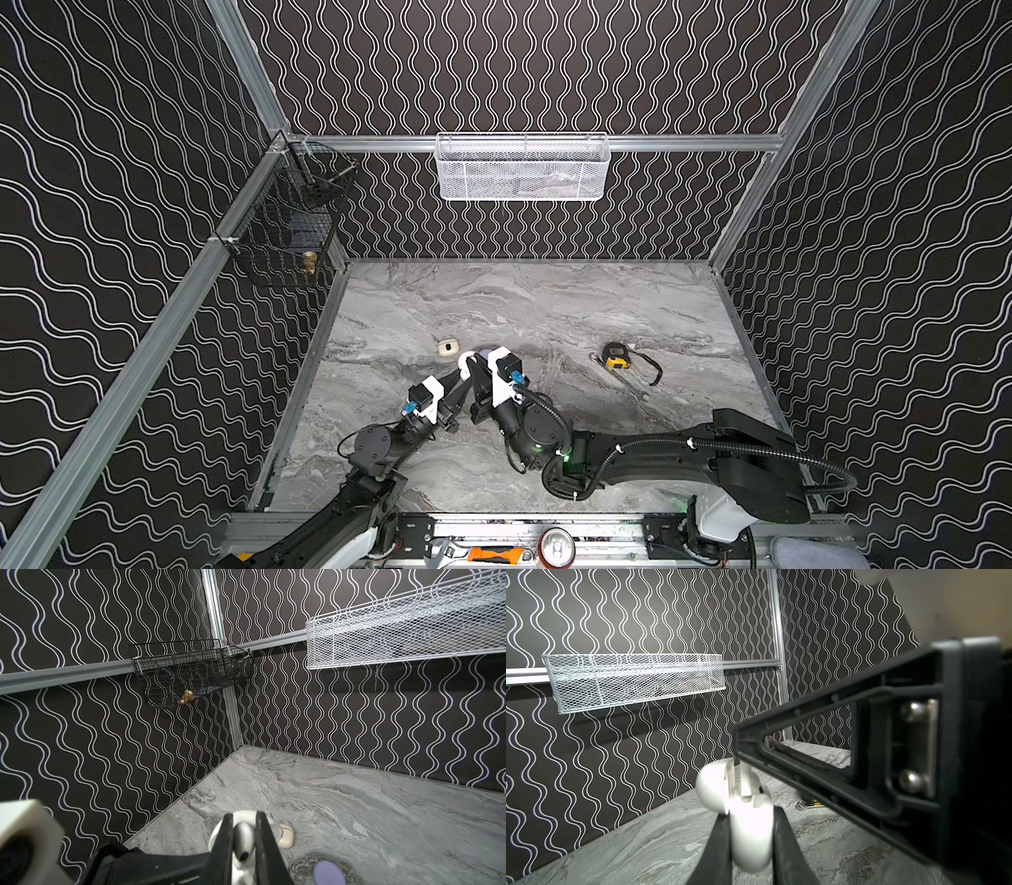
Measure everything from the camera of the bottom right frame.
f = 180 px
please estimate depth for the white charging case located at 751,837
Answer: Roughly 7.3 cm
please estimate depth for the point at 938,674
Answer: Roughly 5.3 cm
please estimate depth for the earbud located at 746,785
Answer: Roughly 8.8 cm
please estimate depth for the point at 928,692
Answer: Roughly 5.3 cm
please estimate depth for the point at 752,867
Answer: Roughly 7.4 cm
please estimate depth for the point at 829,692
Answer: Roughly 6.8 cm
